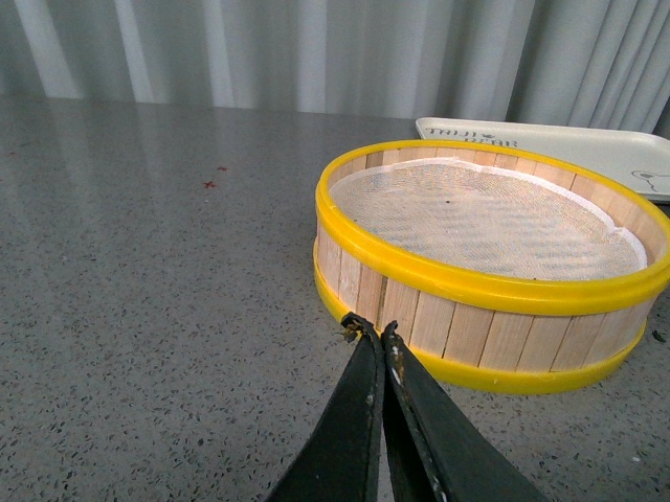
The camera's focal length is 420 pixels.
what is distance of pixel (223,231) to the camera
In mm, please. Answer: 341 mm
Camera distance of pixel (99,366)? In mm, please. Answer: 212 mm
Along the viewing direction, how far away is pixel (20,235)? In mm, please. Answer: 324 mm
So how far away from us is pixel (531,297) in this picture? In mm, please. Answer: 180 mm
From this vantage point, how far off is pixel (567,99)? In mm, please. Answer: 664 mm
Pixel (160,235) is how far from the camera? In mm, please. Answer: 331 mm
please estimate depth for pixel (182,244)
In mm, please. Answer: 321 mm
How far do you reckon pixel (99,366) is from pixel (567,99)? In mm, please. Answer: 738 mm
